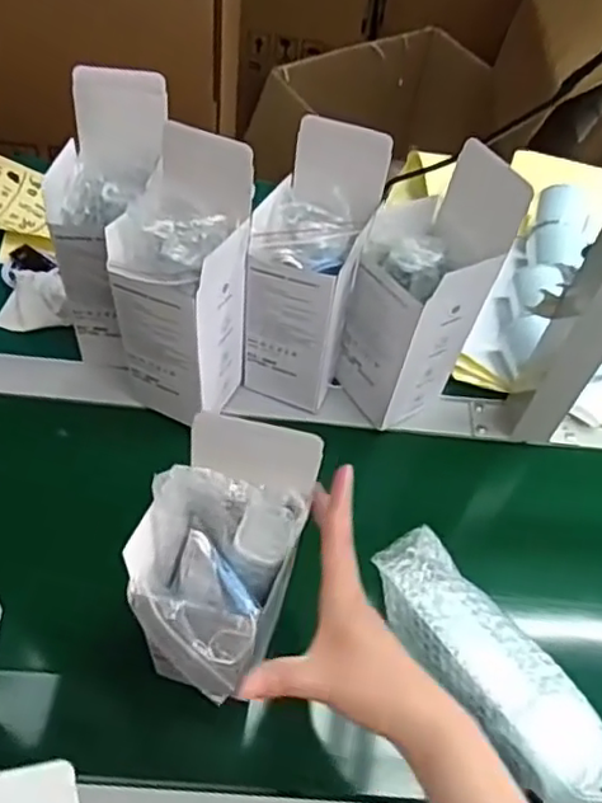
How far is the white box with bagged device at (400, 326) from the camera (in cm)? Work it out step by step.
Opposite edges: (486, 145), (360, 411)
Real size ≈ 23.9 cm
Size in pixels = √((486 − 360)² + (411 − 145)²) = 294 px
Focal length ≈ 740 px
Distance from the camera = focal length × real size ÷ size in pixels = 740 × 23.9 ÷ 294 = 60.2 cm
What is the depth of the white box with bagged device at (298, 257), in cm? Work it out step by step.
Opposite edges: (342, 121), (264, 396)
Real size ≈ 23.3 cm
Size in pixels = √((342 − 264)² + (396 − 121)²) = 286 px
Distance from the camera = focal length × real size ÷ size in pixels = 740 × 23.3 ÷ 286 = 60.3 cm
